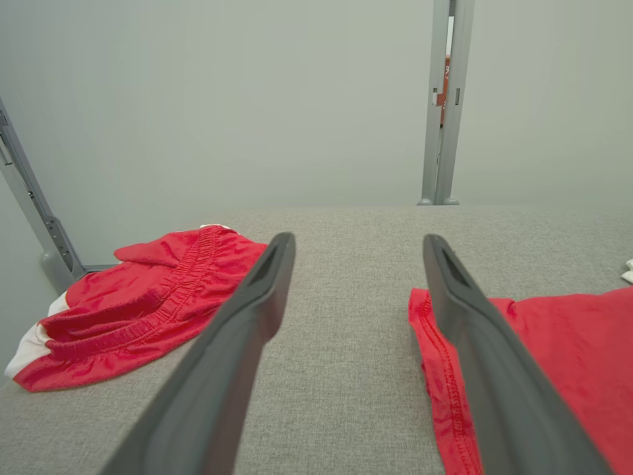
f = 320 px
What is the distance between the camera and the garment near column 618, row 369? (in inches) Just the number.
6.9

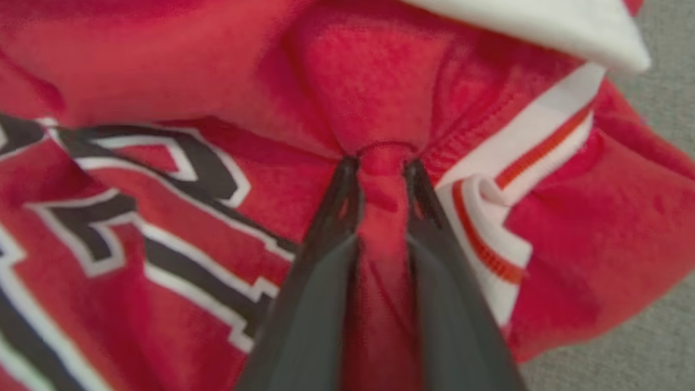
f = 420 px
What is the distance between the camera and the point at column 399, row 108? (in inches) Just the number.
3.7

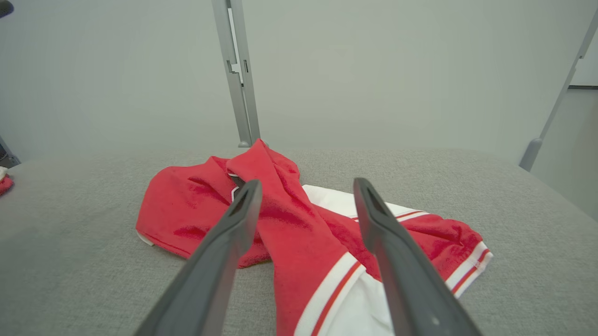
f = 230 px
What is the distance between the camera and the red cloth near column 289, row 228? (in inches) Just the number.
7.7

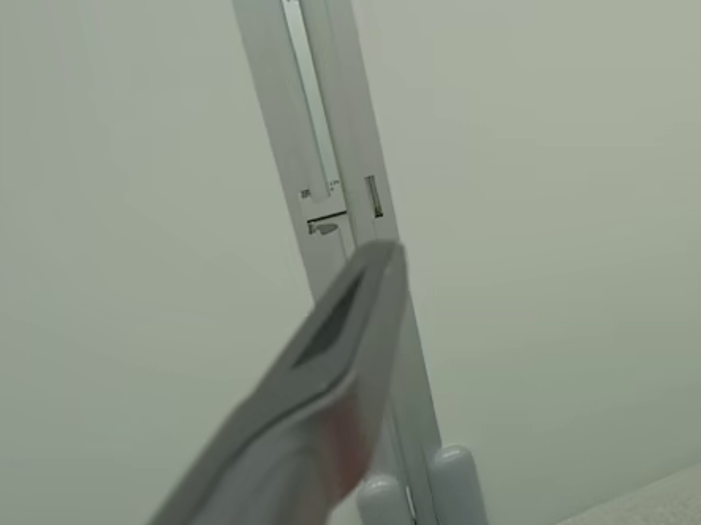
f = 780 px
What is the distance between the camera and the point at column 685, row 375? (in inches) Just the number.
28.6

